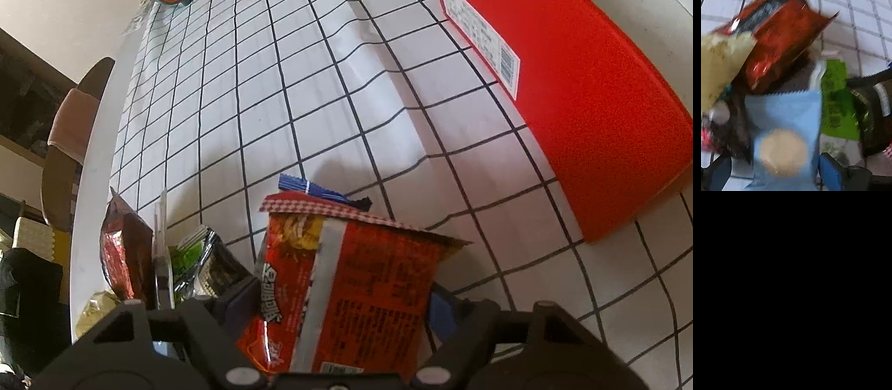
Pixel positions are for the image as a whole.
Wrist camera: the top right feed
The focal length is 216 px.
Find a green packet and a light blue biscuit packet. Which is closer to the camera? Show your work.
Green packet: pixel (835, 101), depth ≈ 18.6 cm
Light blue biscuit packet: pixel (784, 141), depth ≈ 15.5 cm
Comparison: 15.5 < 18.6
Closer: light blue biscuit packet
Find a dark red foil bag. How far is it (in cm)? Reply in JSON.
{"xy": [777, 37], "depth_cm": 16.7}
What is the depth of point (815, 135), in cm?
15.5
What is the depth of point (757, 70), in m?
0.175
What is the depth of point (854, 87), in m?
0.175
